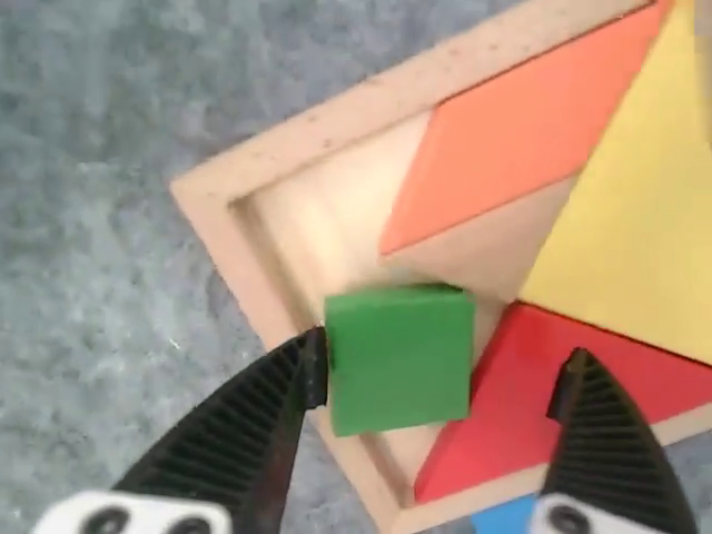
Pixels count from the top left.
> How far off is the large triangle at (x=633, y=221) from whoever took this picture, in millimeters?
122 mm from the camera.
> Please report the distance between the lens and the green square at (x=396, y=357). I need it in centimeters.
Looks like 12.7 cm.
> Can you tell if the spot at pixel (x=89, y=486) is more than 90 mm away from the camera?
Yes.
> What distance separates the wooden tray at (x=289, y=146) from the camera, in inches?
Roughly 4.6 in.
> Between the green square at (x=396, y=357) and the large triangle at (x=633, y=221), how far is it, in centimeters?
6.6 cm or so.
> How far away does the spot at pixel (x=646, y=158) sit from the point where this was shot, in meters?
The spot at pixel (x=646, y=158) sits about 0.117 m away.
